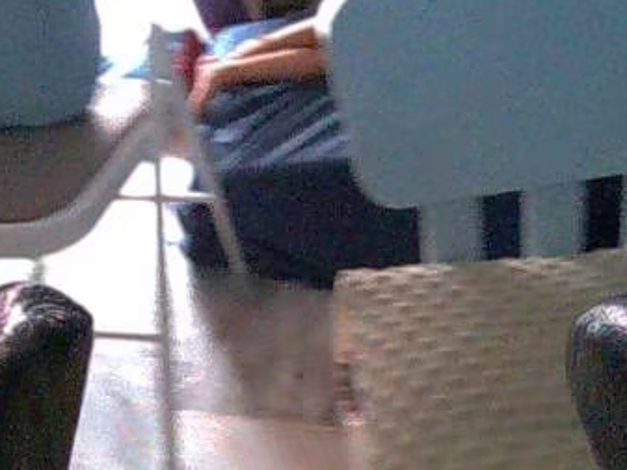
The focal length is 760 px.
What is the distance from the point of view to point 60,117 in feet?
3.002

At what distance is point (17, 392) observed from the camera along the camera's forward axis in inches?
2.90

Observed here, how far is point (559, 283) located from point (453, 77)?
6.98 inches

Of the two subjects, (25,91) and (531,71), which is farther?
(25,91)

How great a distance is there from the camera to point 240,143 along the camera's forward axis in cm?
115.1

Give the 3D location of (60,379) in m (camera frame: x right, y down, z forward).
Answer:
(-0.030, 0.017, 0.086)

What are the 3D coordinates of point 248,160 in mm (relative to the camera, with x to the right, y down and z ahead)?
(-95, -107, 1113)

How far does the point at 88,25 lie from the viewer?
0.887m

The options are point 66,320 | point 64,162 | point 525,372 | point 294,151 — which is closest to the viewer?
point 66,320

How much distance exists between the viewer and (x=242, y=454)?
0.962 meters

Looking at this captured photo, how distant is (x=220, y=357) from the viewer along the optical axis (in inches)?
43.25

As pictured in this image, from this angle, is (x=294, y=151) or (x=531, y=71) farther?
(x=294, y=151)

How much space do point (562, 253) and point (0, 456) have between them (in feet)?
2.062

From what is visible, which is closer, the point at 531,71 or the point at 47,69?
the point at 531,71

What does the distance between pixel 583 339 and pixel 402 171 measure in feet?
1.664

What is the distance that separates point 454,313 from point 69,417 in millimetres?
501

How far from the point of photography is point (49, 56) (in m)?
0.878

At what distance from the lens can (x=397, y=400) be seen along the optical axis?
20.42 inches

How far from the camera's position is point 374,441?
0.511 meters

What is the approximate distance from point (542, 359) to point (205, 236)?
0.765 meters

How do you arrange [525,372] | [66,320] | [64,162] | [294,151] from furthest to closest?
[294,151], [64,162], [525,372], [66,320]

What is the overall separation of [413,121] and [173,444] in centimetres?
57.3

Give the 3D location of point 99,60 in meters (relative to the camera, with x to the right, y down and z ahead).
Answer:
(-0.258, -0.210, 0.918)
